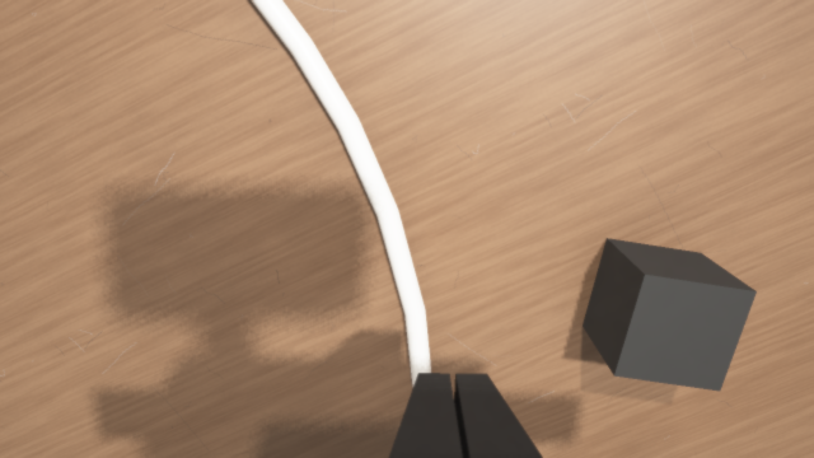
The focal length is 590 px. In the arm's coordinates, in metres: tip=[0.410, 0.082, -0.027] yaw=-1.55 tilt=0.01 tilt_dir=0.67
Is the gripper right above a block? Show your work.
Block: at (665, 314)
Where the gripper would land: (434, 273)
Offset right in the image ≈ 0.056 m
Offset up in the image ≈ 0.002 m
Image right, in the arm's axes = (cos(yaw), sin(yaw)) = (cos(-1.55), sin(-1.55)) = (0.021, -1.000)
Image up, in the arm's axes = (-sin(yaw), cos(yaw)) = (1.000, 0.021)
Move = offset right · image right + offset up · image up = 0.056 · (0.021, -1.000) + 0.002 · (1.000, 0.021) = (0.003, -0.056) m
Goal = tip + move = (0.410, 0.082) + (0.003, -0.056) = (0.413, 0.026) m
Length of the move = √(0.003² + (-0.056)²) = 0.056 m
Lined up (within 0.02 m)? 0.056 ≥ 0.02, so no
